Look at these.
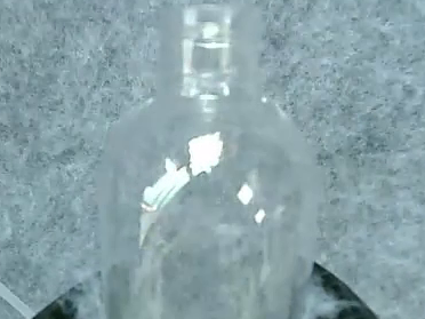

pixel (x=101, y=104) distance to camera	156 mm
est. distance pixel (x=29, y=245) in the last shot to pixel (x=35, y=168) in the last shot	25 mm
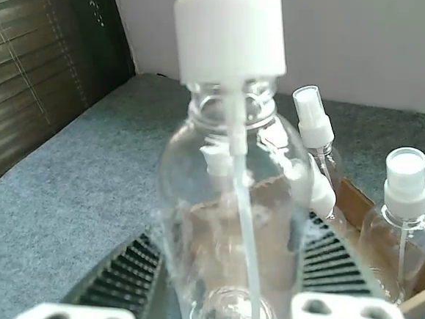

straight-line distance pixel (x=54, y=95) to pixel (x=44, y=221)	245 mm
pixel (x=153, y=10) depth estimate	544 mm
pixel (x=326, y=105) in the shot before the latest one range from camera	158 mm
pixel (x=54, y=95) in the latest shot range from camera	544 mm
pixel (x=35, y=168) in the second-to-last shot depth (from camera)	156 mm
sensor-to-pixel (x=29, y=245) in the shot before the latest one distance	158 mm
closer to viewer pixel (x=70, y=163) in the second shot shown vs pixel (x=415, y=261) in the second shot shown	Pixel (x=415, y=261) in the second shot shown
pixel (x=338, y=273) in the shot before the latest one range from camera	163 mm
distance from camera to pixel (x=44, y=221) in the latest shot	388 mm
